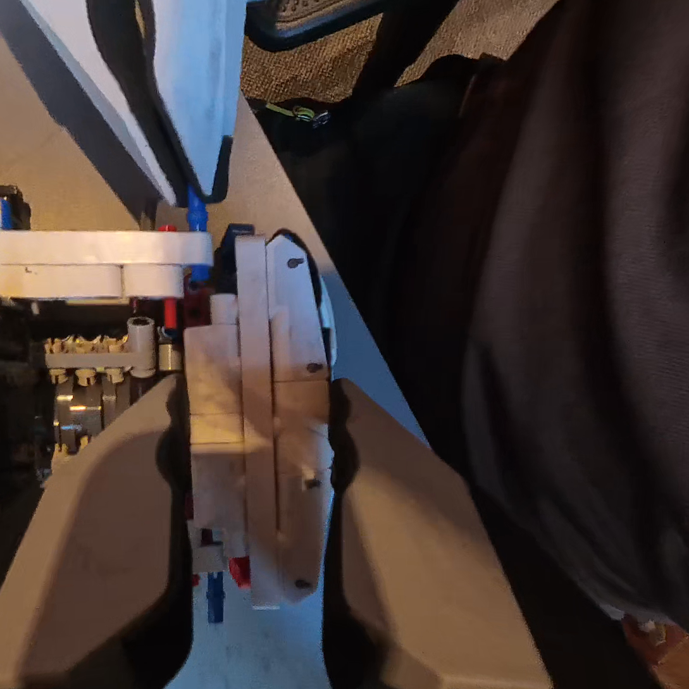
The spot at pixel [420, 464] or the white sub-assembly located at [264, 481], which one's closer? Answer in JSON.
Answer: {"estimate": "spot at pixel [420, 464]"}
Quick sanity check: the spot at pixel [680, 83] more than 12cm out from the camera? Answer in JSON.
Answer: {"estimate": true}
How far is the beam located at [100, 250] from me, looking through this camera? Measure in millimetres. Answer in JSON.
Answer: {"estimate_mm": 127}
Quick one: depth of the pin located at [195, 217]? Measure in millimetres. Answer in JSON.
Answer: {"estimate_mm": 142}
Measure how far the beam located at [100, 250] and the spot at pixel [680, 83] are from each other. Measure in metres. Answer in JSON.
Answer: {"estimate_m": 0.175}
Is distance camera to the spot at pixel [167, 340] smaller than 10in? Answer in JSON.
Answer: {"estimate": true}
